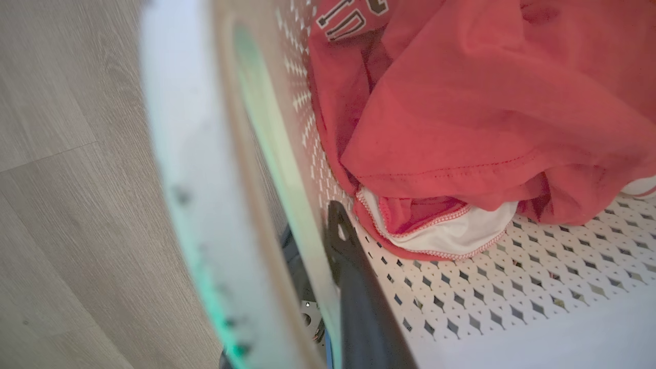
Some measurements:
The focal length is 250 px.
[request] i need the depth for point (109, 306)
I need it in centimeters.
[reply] Close to 44.8 centimeters.
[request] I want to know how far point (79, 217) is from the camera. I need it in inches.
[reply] About 15.3 inches.
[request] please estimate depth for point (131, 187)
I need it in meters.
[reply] The camera is 0.382 meters from point (131, 187).
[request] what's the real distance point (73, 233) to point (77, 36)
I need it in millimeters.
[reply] Looks like 307 millimeters.
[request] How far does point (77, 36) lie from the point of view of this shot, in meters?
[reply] The depth is 0.311 meters.
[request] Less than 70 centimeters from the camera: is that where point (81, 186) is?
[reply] yes
